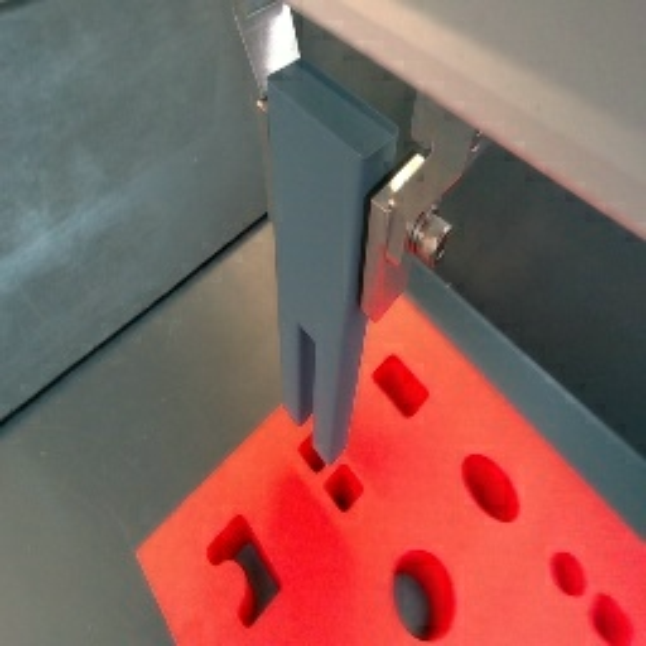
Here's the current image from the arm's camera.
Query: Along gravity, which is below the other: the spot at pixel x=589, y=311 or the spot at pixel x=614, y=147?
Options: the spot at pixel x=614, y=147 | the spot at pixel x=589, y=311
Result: the spot at pixel x=589, y=311
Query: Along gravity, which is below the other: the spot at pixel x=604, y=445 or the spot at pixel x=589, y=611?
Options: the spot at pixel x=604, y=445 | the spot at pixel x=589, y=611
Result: the spot at pixel x=604, y=445
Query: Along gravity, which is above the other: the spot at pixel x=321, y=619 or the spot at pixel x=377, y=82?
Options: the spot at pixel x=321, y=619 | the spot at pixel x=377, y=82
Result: the spot at pixel x=377, y=82
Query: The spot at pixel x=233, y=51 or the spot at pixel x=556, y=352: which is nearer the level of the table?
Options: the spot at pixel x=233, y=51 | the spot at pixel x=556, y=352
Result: the spot at pixel x=556, y=352
